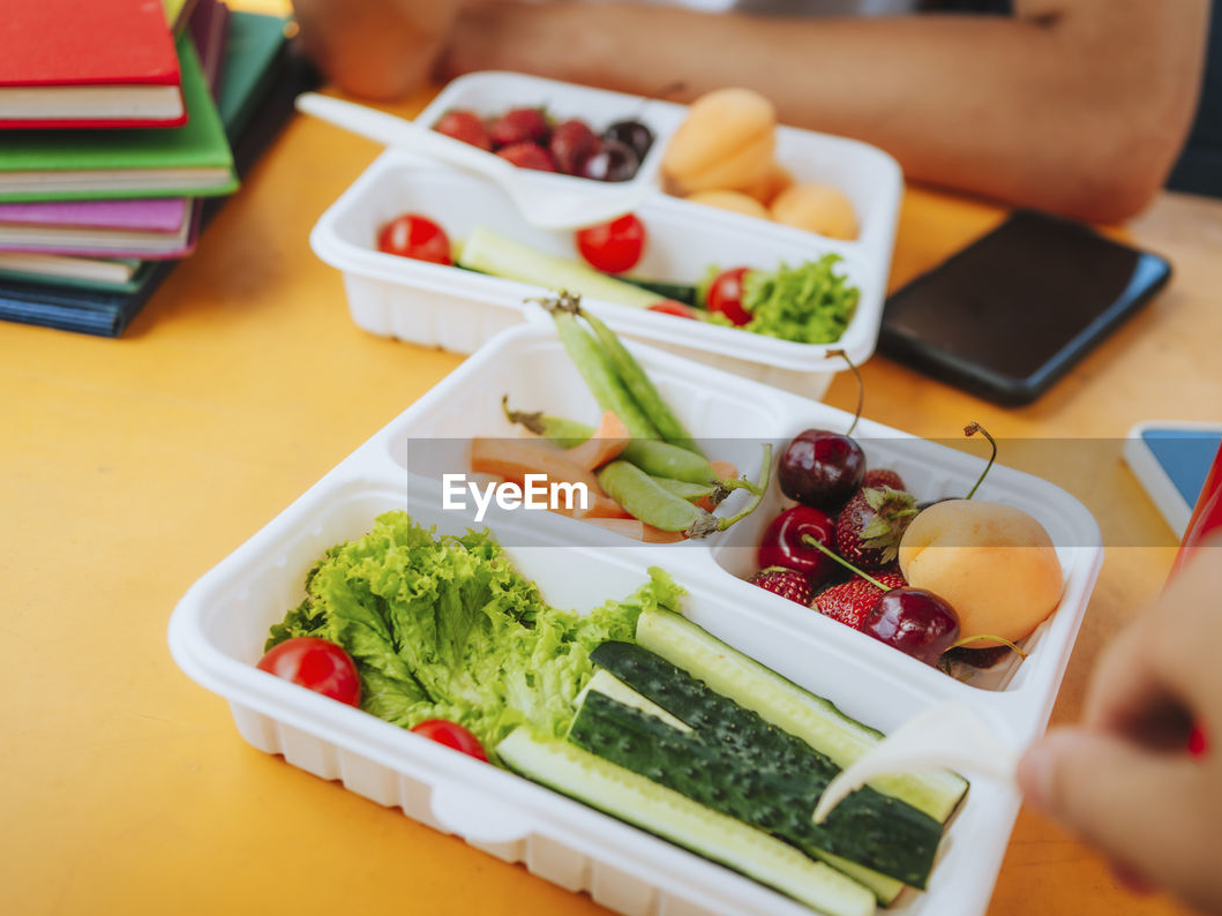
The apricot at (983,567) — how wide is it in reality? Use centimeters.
Probably around 4.9 cm.

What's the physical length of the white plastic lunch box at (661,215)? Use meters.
Roughly 0.239 m at its longest.

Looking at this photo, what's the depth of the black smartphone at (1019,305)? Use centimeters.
53.1 cm from the camera.

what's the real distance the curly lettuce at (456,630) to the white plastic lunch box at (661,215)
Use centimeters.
Somewhere around 23.8 cm.

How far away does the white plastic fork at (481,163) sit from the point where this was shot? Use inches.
The depth is 20.8 in.

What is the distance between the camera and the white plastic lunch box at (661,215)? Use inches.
Roughly 21.0 in from the viewpoint.

